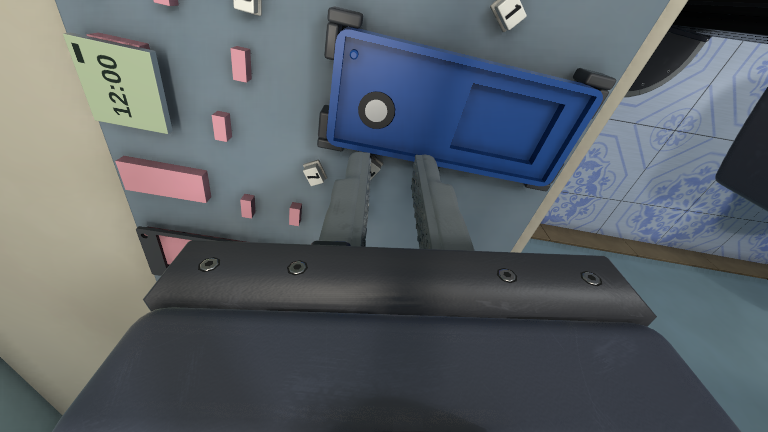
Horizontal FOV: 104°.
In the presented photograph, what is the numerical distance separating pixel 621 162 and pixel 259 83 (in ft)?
4.464

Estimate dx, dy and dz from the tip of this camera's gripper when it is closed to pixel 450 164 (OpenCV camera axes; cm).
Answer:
(3.5, -0.6, 1.6)

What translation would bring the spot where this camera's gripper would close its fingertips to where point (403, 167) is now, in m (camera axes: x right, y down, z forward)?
(0.009, -0.008, 0.042)

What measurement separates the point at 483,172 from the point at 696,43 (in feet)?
2.913

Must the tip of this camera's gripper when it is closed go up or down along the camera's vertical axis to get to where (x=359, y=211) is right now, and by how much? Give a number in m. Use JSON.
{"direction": "down", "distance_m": 0.023}

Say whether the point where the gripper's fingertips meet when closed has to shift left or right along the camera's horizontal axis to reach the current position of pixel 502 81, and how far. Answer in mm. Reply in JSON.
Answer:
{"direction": "right", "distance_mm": 57}

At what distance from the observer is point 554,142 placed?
0.174m

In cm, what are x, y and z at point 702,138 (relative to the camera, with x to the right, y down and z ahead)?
(113.1, -27.5, 107.1)

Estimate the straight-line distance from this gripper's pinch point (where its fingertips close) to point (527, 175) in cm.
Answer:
8.9

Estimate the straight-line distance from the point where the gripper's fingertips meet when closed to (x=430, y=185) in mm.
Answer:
38

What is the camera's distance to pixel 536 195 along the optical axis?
0.711 ft

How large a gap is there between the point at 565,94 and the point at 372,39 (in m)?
0.104

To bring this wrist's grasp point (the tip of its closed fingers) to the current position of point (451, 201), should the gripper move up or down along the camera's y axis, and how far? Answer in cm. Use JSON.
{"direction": "down", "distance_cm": 1.9}

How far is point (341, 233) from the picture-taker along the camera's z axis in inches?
3.99

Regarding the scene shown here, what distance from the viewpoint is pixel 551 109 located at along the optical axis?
16.8 cm

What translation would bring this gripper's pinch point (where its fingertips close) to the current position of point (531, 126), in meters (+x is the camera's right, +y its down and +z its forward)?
(0.081, -0.027, 0.012)

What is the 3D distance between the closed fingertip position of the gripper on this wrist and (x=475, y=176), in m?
0.075

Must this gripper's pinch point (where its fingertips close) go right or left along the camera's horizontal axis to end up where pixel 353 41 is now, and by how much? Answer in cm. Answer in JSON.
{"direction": "left", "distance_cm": 1.9}

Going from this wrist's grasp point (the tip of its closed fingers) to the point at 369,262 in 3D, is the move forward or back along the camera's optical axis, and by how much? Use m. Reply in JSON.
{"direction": "back", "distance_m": 0.088}

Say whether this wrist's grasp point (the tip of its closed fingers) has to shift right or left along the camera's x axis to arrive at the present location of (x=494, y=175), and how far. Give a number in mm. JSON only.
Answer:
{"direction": "right", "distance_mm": 63}
